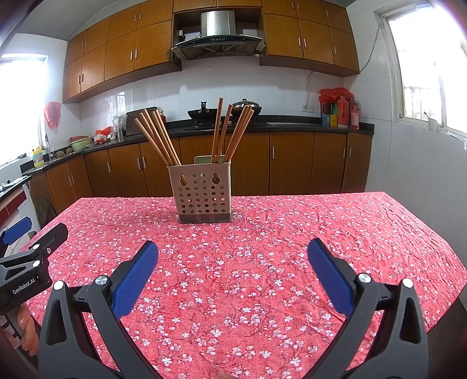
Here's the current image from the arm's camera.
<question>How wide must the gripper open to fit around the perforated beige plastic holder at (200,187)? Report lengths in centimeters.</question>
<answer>about 12.7 cm</answer>
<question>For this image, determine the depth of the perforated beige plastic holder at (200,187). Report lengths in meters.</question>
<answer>about 0.377 m</answer>
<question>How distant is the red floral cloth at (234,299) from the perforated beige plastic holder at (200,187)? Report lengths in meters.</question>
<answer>about 0.234 m</answer>
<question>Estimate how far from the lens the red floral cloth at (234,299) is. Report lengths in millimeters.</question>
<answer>about 221 mm</answer>
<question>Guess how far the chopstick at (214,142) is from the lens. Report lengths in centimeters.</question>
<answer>about 32.8 cm</answer>
